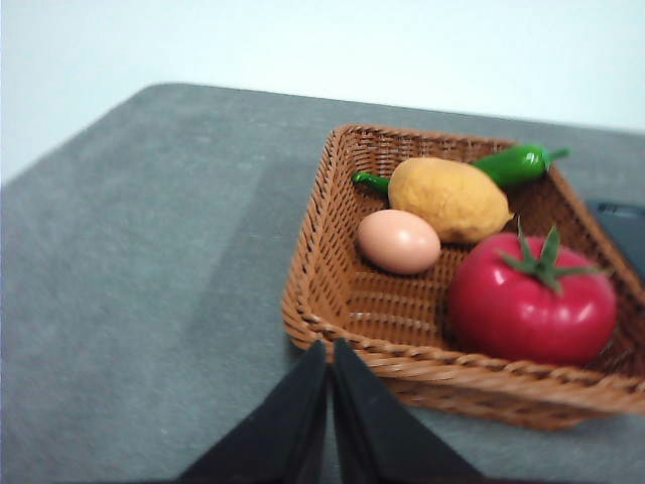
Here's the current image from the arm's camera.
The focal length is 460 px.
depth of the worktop ~29.3 cm
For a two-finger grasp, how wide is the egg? ~5.8 cm
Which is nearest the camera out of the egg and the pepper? the egg
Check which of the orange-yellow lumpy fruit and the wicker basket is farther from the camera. the orange-yellow lumpy fruit
